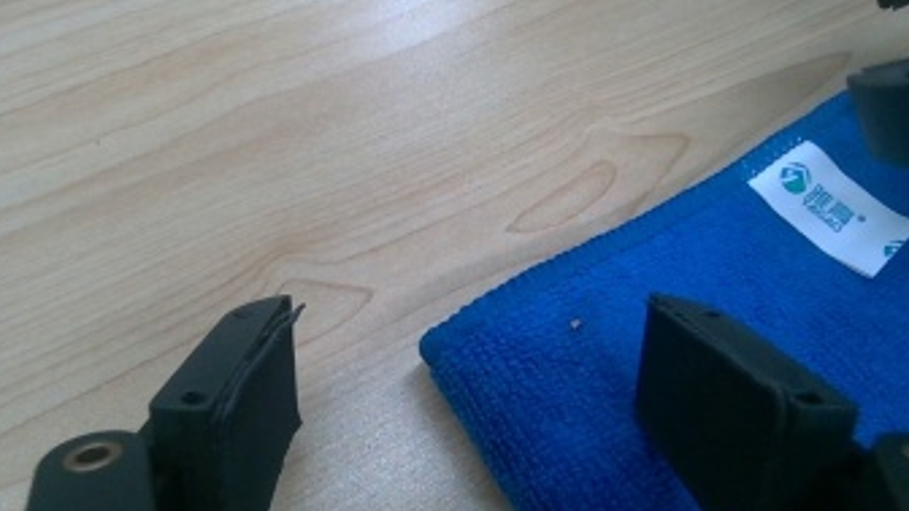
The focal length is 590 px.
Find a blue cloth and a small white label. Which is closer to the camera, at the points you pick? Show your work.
Blue cloth: pixel (531, 355), depth ≈ 10.1 cm
Small white label: pixel (821, 201), depth ≈ 14.3 cm
Depths: 10.1 < 14.3
Closer to the camera: blue cloth
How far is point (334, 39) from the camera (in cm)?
16.7
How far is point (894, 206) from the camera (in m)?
0.14
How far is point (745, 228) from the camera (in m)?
0.14
